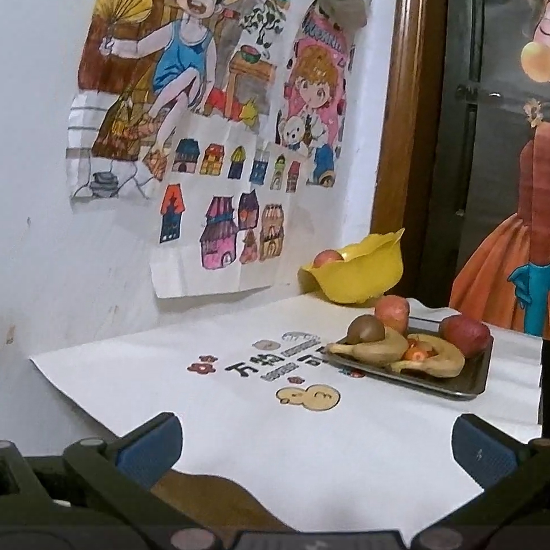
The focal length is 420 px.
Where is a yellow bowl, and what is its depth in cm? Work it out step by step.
Pixel: (371, 267)
Endpoints: (322, 290), (401, 253)
Span in the image = √((401 - 322)² + (290 - 253)²) = 87 px
Actual span ≈ 17.0 cm
Distance = focal length · actual span / span in the image = 420 · 17.0 / 87 = 82.1 cm
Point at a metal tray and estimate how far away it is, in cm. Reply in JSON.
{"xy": [467, 386], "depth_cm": 48.7}
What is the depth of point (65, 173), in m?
0.38
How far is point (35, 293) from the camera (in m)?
0.38
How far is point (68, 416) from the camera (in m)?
0.45
